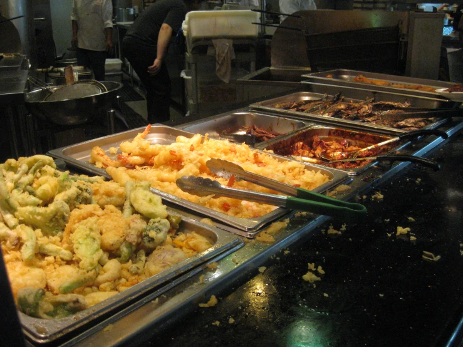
Operator: Which of these is closer to the viewer: the point at <143, 206> or the fried tempura vegetable at <49, 304>?
Robot: The fried tempura vegetable at <49, 304>
Operator: From where this photo was taken, how far away is the metal tongs at <269, 198>?
Robot: Roughly 35.3 in
Operator: Quick one: depth of the point at <436, 145>?
Robot: Roughly 47.7 in
Operator: How much distance separates the camera from the point at <141, 196>?
Robot: Roughly 34.4 in
Operator: Please give distance of the metal tongs at <269, 198> from the point at <359, 233>.
Robot: Roughly 5.4 in
Operator: Estimate the distance from the camera to the point at <359, 233>.
Robot: Roughly 35.6 in
